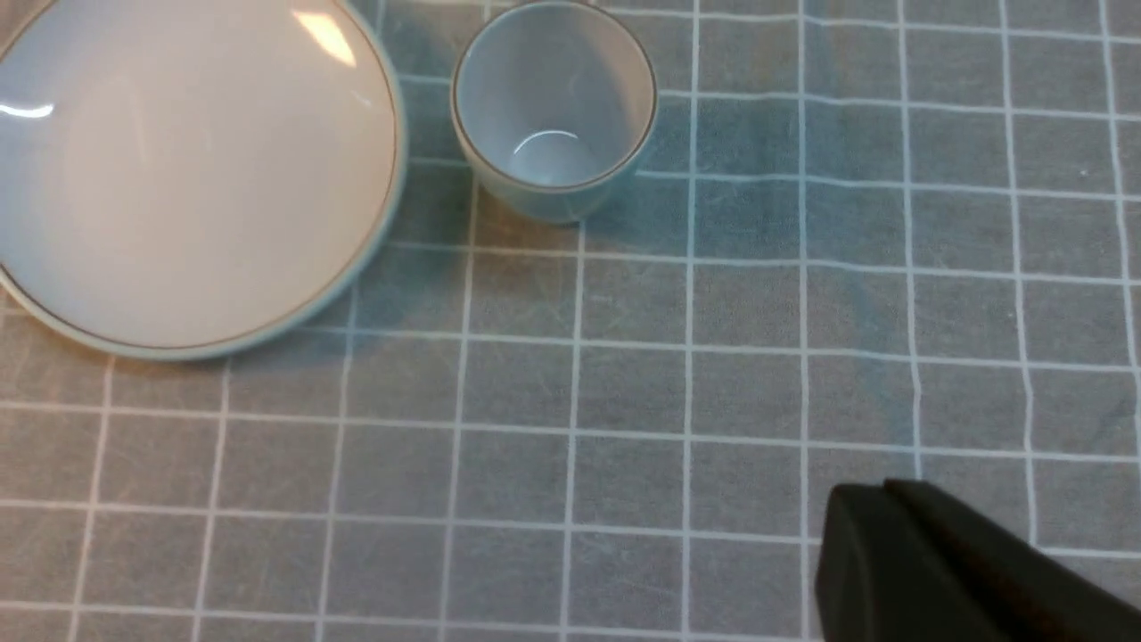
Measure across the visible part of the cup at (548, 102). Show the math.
Actual size ≈ 7.5 cm
Edges: (468, 46), (637, 165)
Size in pixels = √((637 - 468)² + (165 - 46)²) = 207 px
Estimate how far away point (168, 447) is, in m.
0.335
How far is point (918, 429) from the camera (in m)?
0.346
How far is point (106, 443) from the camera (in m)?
0.334
